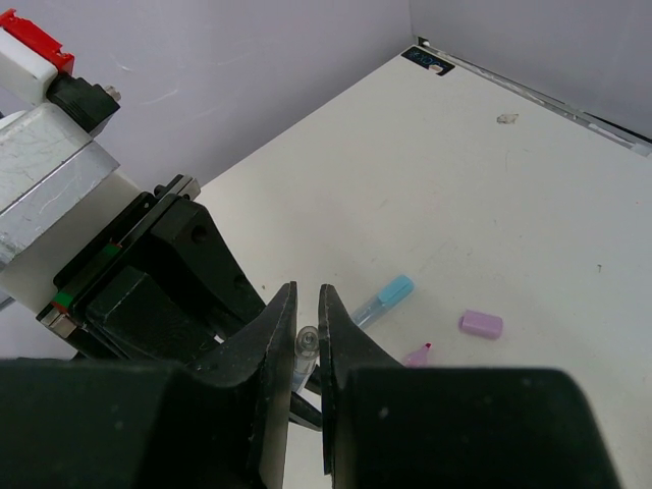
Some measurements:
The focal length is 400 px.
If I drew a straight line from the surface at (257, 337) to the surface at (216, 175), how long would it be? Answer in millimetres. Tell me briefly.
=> approx 697mm
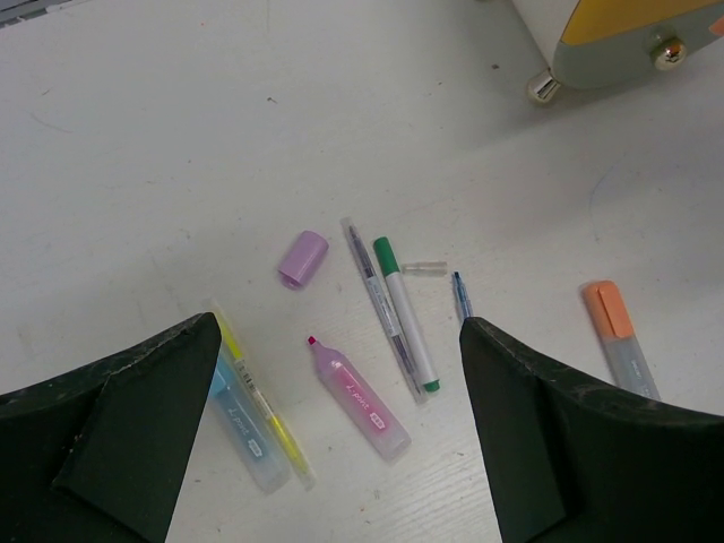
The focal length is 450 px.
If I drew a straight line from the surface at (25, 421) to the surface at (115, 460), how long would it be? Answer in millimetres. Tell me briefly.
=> approx 29mm
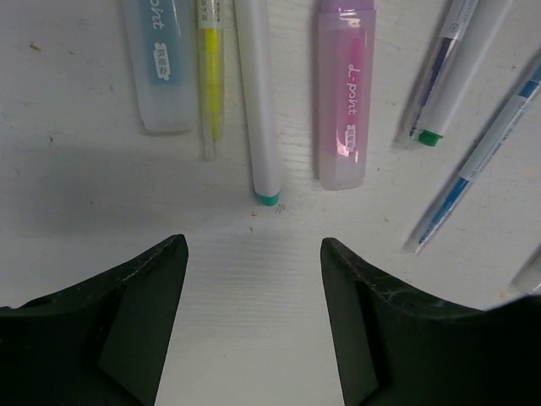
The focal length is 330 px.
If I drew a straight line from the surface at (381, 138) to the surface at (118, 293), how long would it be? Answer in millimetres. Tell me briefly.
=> approx 143mm
